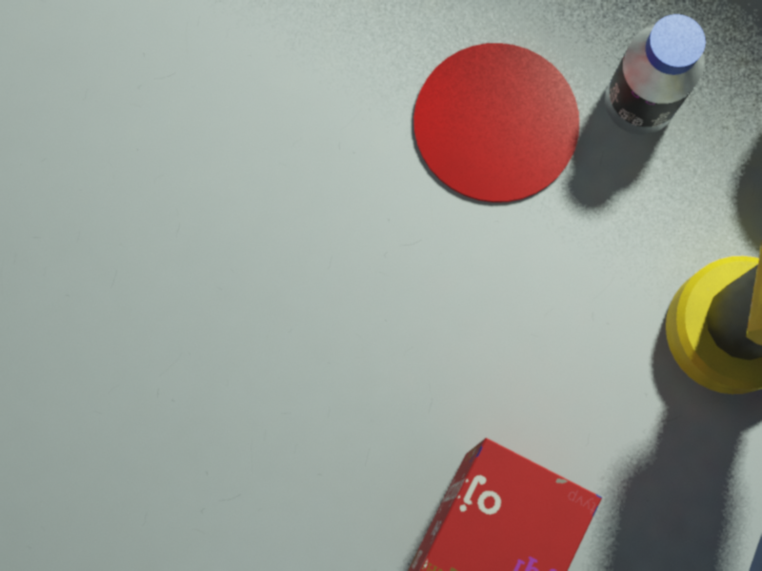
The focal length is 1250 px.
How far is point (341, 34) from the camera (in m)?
0.783
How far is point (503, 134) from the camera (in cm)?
76.7
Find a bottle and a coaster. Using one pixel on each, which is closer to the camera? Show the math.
Bottle: at (656, 75), depth ≈ 69.4 cm
Coaster: at (496, 122), depth ≈ 76.8 cm
Depths: 69.4 < 76.8
Answer: bottle
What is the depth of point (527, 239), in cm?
75.8
